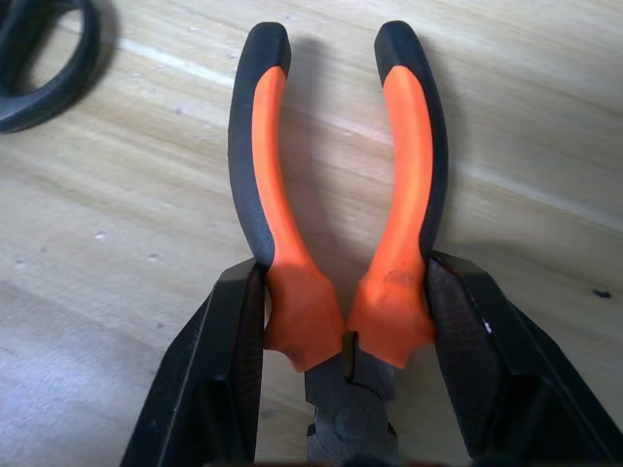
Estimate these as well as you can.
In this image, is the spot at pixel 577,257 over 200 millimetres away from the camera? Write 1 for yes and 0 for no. 0
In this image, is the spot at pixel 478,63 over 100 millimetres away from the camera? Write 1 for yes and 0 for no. 1
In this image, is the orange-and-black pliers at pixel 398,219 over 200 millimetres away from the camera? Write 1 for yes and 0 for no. 0
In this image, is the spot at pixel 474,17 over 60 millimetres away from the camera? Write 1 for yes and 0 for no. 1
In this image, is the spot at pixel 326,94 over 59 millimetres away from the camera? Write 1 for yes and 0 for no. 1
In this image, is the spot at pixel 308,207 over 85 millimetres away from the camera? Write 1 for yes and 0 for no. 1
